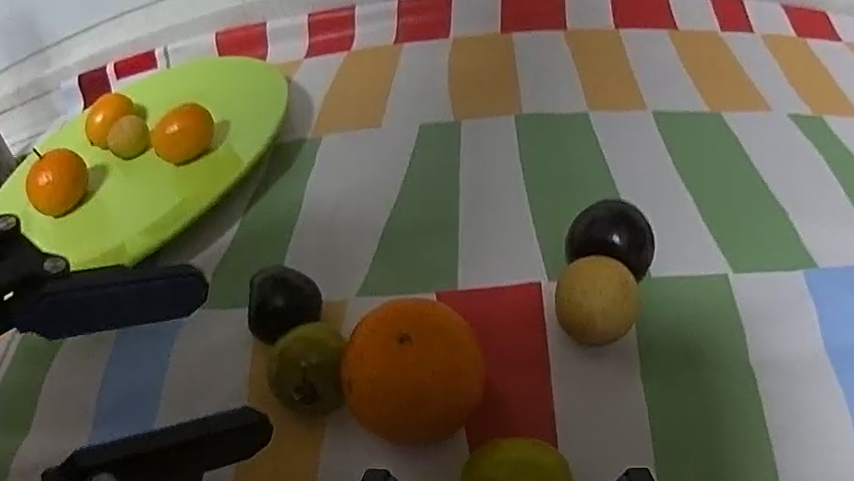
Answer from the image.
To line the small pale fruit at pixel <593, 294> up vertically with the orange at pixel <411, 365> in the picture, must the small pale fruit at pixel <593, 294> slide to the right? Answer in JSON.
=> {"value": "no"}
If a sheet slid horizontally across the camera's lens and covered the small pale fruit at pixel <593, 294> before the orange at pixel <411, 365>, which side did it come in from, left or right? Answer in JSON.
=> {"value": "right"}
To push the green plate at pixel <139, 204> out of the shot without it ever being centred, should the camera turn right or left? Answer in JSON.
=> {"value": "right"}
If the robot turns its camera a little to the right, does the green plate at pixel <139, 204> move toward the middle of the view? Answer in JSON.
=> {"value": "no"}
